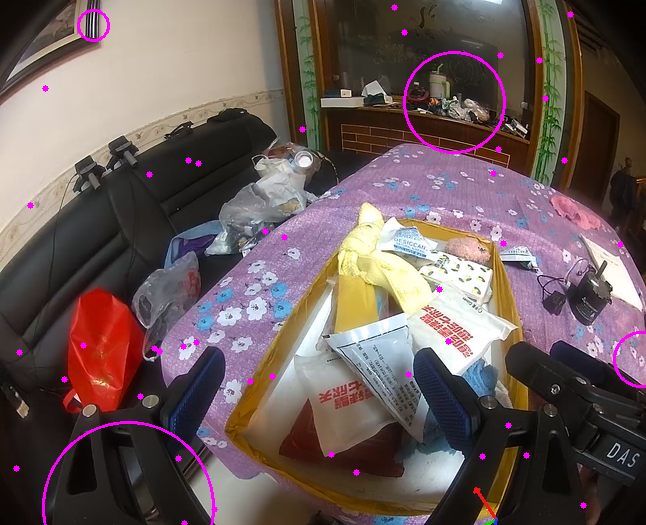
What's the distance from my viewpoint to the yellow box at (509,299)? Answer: 190 mm
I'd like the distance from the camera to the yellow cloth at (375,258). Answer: 214 mm
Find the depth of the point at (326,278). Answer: 244 mm
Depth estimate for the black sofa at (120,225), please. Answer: 704 mm
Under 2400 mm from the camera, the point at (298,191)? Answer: yes
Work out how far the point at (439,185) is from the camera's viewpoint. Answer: 480 mm
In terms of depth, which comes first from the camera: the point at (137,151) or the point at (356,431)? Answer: the point at (356,431)
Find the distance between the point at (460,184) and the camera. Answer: 487 mm
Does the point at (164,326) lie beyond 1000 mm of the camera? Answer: no
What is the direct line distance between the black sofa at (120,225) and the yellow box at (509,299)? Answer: 1092 mm
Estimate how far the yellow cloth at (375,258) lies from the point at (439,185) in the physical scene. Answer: 395 mm
